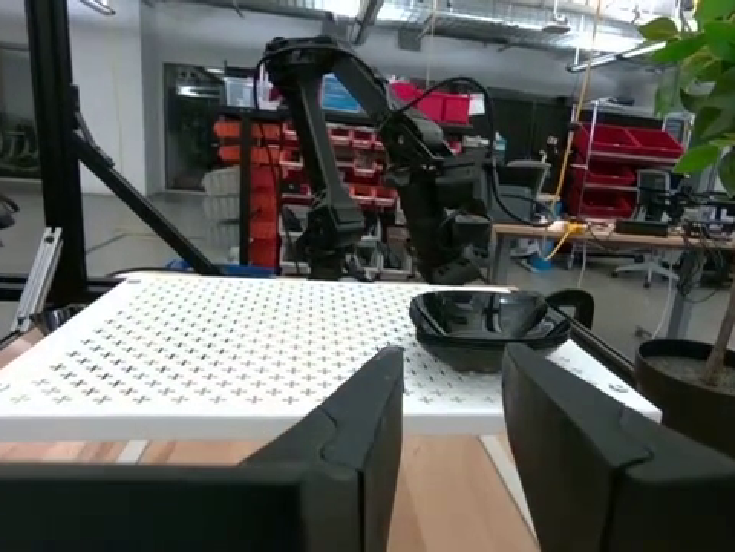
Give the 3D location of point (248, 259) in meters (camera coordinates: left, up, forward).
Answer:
(0.567, 0.077, 2.435)

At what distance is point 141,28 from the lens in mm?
4402

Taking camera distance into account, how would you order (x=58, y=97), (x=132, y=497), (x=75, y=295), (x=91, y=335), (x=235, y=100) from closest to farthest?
(x=132, y=497) → (x=91, y=335) → (x=58, y=97) → (x=75, y=295) → (x=235, y=100)

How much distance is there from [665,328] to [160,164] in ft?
14.01

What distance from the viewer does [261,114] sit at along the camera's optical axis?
7.663 ft

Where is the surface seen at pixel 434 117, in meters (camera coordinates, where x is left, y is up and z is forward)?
(-0.286, 0.676, 2.111)

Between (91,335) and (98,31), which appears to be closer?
(91,335)

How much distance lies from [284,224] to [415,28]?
293.8cm

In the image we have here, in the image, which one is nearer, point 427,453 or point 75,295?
point 427,453

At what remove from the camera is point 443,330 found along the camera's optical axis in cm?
25.9

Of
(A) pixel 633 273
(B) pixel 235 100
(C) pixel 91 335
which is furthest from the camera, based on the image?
(A) pixel 633 273

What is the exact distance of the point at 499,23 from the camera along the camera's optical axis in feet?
13.69

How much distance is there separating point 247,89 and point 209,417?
2648 mm

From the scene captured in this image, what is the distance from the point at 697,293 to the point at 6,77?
17.678ft

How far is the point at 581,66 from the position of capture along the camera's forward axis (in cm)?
425.0

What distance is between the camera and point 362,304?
1.229 ft

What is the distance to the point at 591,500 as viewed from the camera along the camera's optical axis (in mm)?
64

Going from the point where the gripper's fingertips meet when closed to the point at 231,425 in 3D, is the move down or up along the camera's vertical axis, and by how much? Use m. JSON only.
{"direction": "down", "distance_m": 0.043}

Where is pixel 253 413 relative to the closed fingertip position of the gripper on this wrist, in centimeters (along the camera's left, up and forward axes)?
(6.6, -3.9, 10.5)

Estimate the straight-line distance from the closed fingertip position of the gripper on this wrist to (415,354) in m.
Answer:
0.18

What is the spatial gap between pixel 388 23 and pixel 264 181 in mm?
2578

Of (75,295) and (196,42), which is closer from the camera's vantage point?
(75,295)

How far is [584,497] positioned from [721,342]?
0.42m

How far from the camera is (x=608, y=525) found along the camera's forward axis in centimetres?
6.0

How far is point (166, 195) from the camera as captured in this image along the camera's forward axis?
460.1 centimetres

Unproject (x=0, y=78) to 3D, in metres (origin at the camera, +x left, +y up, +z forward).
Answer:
(2.942, 1.582, 4.163)

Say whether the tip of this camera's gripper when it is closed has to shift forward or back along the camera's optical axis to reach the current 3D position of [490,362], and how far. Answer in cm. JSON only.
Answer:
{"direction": "forward", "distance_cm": 13.6}
